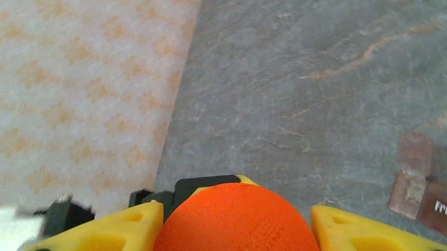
Q: Let me know the depth of the cap seen at (237, 237). Give it in m. Roughly is fine. Reply in plain English.
A: It's 0.08 meters away.
